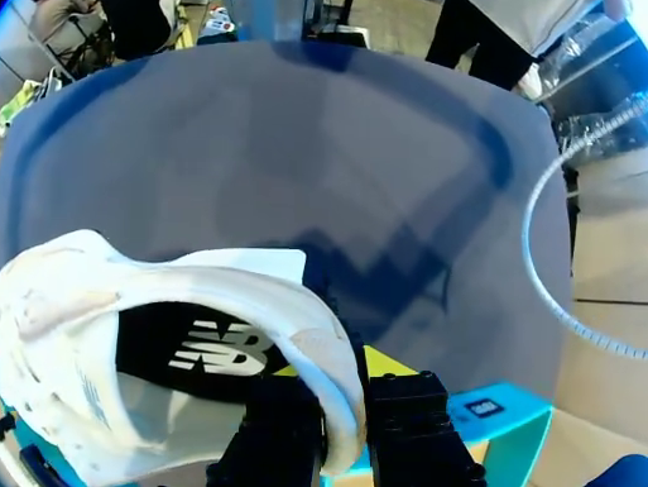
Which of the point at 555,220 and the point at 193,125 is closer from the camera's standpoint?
the point at 193,125

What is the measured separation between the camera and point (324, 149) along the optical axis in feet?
1.279

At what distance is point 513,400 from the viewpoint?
0.301 meters

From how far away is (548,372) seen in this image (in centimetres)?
39.7

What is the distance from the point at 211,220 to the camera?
0.363 metres

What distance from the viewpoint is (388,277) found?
380 mm

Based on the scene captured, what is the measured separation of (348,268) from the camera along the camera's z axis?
37.6cm

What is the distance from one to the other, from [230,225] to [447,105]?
0.443 m

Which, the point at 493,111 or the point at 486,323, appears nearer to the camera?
the point at 486,323

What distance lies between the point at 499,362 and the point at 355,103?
538mm

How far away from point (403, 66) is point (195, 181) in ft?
1.421

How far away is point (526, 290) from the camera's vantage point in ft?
1.333

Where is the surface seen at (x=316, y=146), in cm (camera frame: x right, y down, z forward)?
(-1.3, -14.8, 38.9)

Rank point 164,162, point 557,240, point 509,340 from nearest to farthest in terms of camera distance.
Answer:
point 164,162 < point 509,340 < point 557,240

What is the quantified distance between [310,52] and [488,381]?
70.0 cm

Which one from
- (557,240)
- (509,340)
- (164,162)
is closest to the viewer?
(164,162)

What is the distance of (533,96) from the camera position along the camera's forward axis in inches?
51.18

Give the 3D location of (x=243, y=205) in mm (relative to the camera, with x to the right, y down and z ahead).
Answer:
(-117, -54, 370)

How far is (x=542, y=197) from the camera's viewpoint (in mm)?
435

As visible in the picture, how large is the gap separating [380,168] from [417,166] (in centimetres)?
6.5

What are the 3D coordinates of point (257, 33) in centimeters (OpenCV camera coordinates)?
(-23.0, -66.1, 63.6)

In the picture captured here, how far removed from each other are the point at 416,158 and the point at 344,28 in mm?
977
